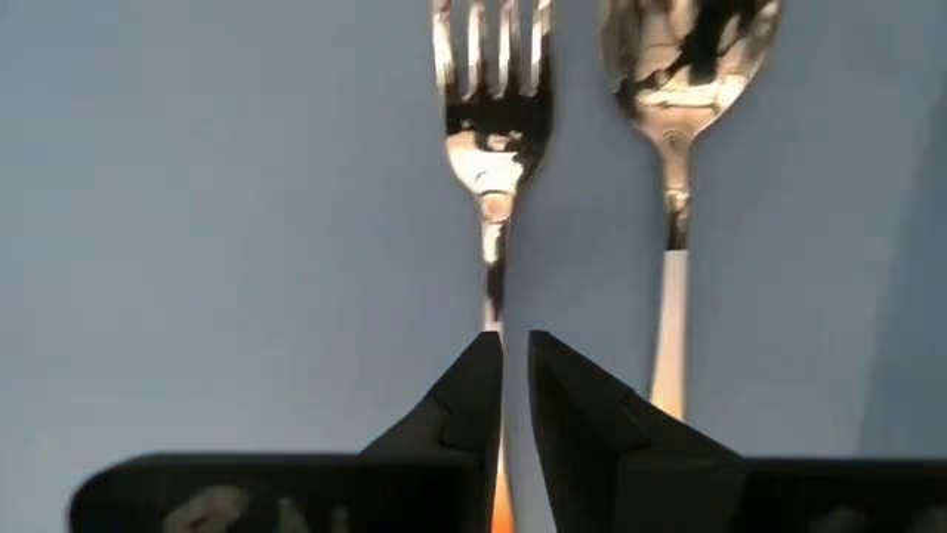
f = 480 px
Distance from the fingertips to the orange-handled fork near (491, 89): 6 centimetres.
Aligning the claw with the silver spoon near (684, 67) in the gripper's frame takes 3 centimetres to the right and 6 centimetres up.
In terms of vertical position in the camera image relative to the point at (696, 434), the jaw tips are further up.
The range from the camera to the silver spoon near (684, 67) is 10 centimetres.
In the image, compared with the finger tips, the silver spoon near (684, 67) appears higher.
